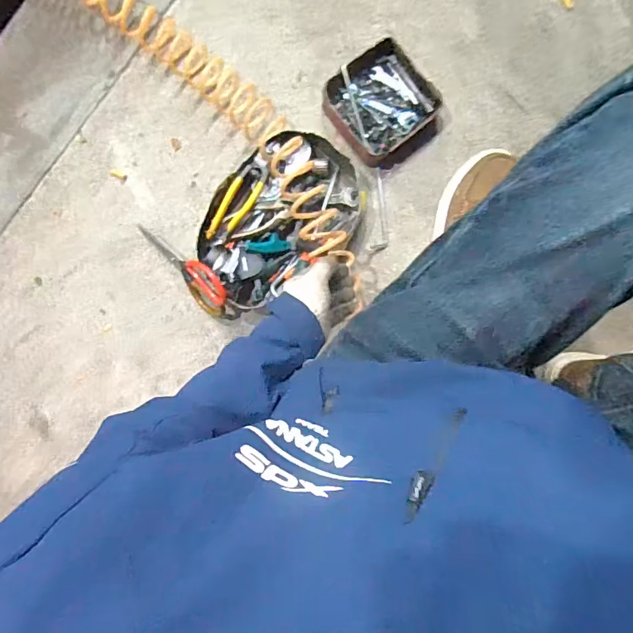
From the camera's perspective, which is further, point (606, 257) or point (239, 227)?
point (239, 227)

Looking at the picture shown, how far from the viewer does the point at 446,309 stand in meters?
0.395

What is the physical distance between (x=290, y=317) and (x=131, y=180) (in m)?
0.490

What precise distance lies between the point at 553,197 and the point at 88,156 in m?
0.779

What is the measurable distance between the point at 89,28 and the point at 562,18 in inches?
32.28

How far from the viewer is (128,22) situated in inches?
31.19

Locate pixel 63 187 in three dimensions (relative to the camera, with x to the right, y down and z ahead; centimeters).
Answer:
(-47.2, -24.1, 82.8)

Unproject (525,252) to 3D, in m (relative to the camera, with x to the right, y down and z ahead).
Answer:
(0.158, -0.048, 0.369)

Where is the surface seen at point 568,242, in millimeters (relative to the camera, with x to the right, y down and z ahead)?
(183, -54, 359)

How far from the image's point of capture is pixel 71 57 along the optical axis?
81.1 cm

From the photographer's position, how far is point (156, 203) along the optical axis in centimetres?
83.7

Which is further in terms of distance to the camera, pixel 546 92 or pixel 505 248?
pixel 546 92

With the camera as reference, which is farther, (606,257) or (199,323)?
(199,323)

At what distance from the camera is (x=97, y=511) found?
0.194m

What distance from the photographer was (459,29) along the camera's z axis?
0.813m

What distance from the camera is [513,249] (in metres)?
0.377

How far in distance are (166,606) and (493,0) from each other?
3.223 ft

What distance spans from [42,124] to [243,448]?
875 mm

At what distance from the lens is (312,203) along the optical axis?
0.796 m

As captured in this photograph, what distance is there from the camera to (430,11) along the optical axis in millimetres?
804
